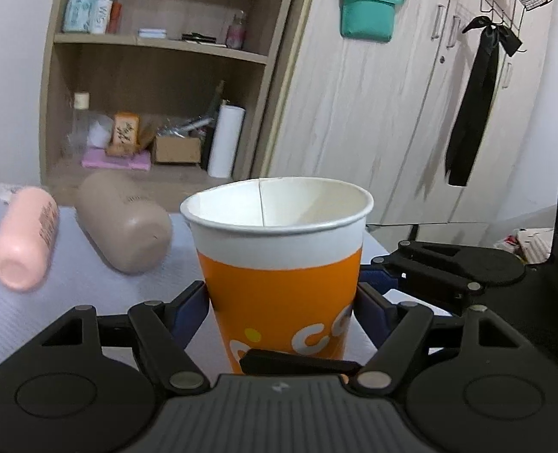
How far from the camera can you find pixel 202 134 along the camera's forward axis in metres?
0.81

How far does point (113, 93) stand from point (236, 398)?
93.1cm

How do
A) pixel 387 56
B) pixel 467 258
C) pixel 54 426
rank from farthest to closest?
pixel 387 56, pixel 467 258, pixel 54 426

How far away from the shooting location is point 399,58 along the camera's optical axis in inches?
25.45

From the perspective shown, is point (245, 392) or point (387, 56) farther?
point (387, 56)

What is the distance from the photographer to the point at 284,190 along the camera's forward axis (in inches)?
6.71

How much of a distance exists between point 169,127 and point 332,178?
1.496ft

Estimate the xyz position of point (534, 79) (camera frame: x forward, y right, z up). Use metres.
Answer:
(0.890, 1.067, 0.596)

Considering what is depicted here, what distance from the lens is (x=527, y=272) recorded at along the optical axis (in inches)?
5.36

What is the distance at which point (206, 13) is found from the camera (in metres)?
0.73

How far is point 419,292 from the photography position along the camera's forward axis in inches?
6.57

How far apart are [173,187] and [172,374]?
2.174 feet

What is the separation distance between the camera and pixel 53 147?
0.58 metres

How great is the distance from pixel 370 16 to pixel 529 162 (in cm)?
104.9

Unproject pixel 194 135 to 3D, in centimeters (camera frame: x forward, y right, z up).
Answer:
(81.5, -22.7, 24.5)

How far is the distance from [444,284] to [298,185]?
0.315 ft

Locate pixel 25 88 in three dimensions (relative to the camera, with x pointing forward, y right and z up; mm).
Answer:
(680, -790, 417)

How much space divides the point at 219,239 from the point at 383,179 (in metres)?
0.79

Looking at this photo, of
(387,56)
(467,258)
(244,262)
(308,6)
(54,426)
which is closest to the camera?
(54,426)

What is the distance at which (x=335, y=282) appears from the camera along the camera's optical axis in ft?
0.37

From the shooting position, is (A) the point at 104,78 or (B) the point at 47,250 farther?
(A) the point at 104,78

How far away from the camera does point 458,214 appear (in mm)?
1083

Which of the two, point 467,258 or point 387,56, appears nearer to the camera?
point 467,258
